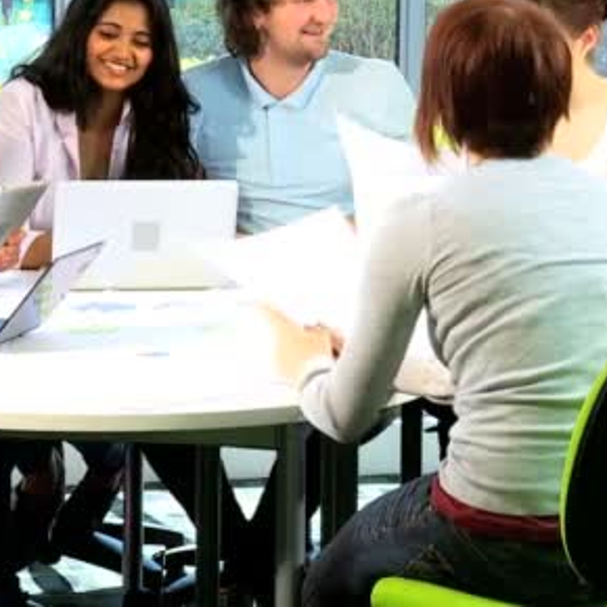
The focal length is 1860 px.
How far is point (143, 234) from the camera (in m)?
3.22
